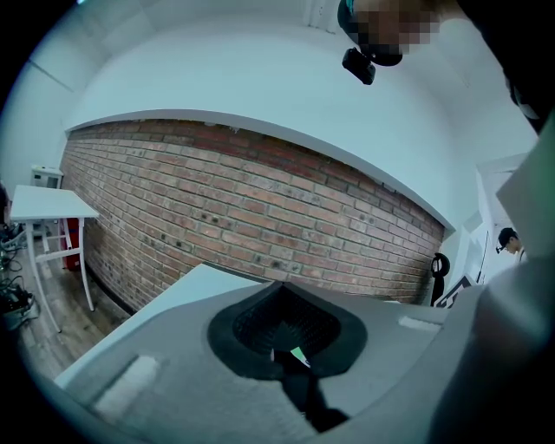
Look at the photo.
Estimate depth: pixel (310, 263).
60.6 cm

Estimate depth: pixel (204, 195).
56.1 cm

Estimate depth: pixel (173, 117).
47.1 cm

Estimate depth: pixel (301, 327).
7.8 cm

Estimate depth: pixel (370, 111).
48.0 cm

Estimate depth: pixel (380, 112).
48.5 cm

